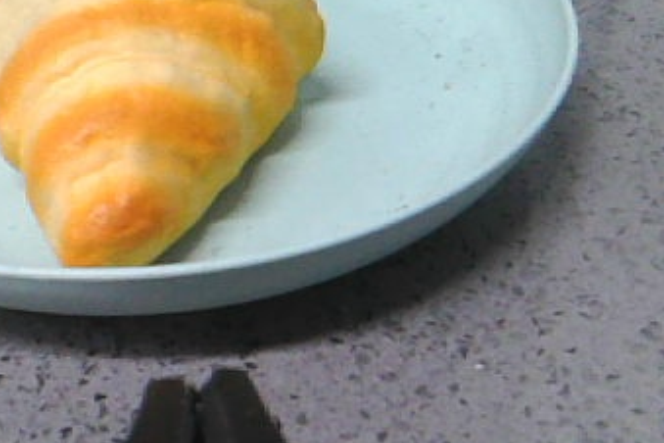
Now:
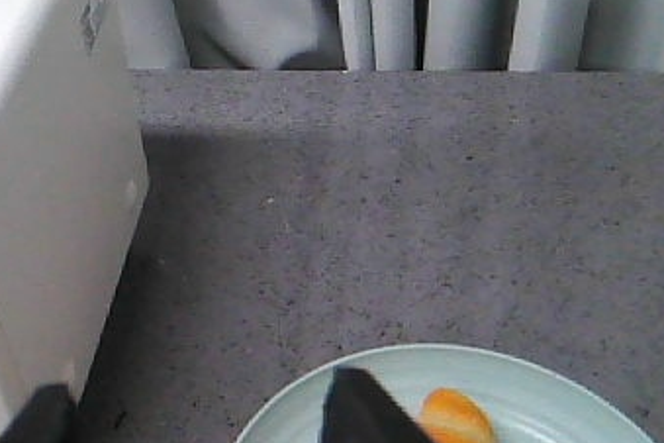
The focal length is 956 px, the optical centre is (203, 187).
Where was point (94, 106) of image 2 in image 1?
out of view
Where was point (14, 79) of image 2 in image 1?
out of view
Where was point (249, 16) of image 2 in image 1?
out of view
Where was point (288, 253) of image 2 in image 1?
out of view
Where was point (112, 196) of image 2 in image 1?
out of view
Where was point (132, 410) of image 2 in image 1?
out of view
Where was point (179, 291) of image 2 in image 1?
out of view
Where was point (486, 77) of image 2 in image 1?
out of view
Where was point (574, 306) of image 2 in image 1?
out of view
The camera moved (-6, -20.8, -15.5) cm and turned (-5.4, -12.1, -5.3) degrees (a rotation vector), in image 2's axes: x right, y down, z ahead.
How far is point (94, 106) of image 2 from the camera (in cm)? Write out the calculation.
In image 1: out of view, so can't triangulate
Depth ≈ 44.3 cm
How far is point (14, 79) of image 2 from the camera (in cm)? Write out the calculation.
In image 1: out of view, so can't triangulate
Depth ≈ 35.3 cm
